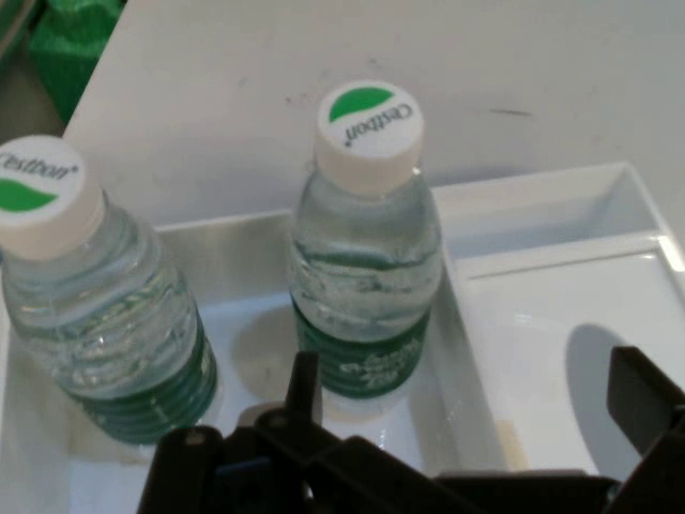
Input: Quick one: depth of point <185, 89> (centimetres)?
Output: Close to 45.6 centimetres.
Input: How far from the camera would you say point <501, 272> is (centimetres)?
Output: Point <501, 272> sits about 29.1 centimetres away.
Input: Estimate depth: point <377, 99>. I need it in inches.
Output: That's 7.5 inches.
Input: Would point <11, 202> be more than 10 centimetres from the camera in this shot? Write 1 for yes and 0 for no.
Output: 1
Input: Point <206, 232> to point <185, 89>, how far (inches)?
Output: The distance is about 7.6 inches.
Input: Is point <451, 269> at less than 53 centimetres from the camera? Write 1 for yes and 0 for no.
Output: 1
